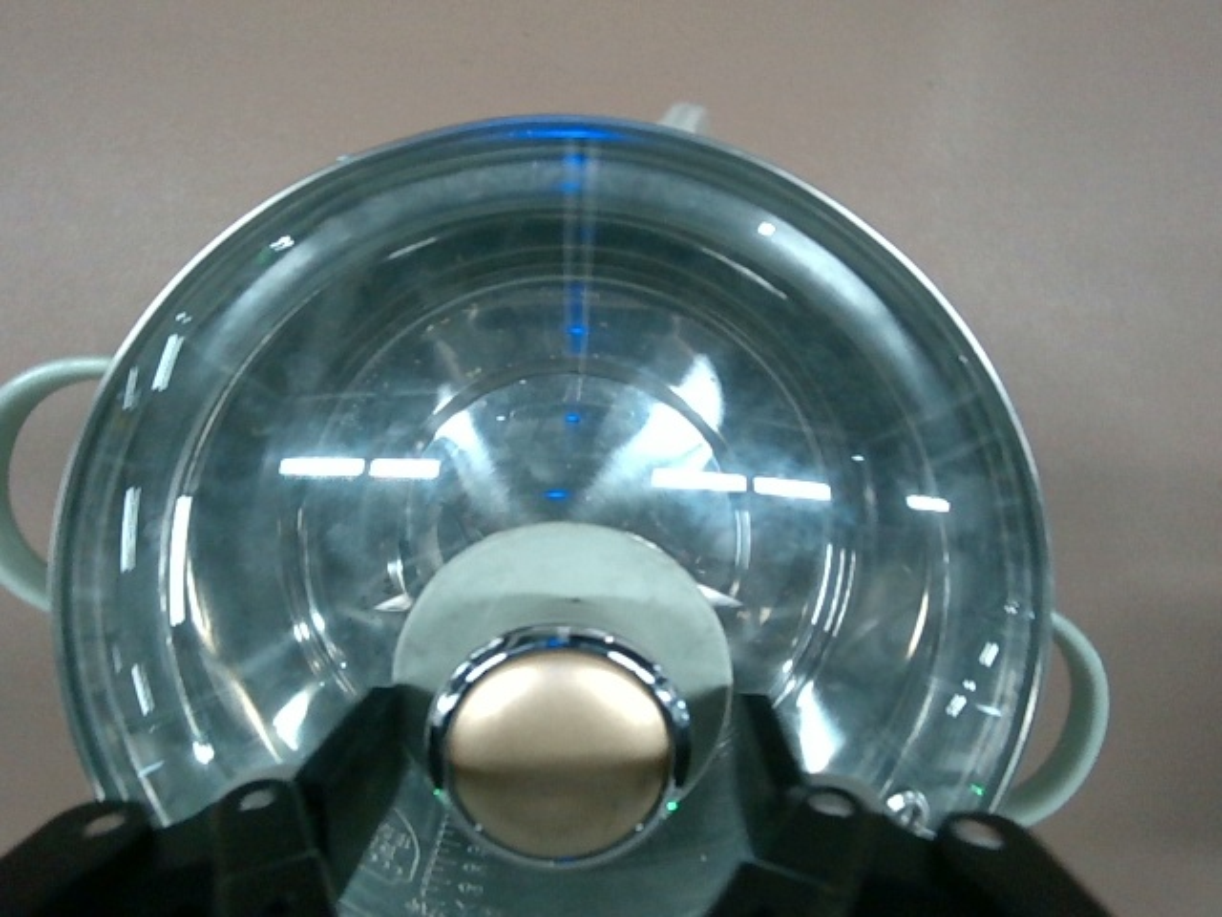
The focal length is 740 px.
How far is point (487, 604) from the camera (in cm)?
13.8
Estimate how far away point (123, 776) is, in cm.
17.8
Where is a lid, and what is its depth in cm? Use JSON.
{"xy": [499, 325], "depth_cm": 19.9}
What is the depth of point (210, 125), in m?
0.29
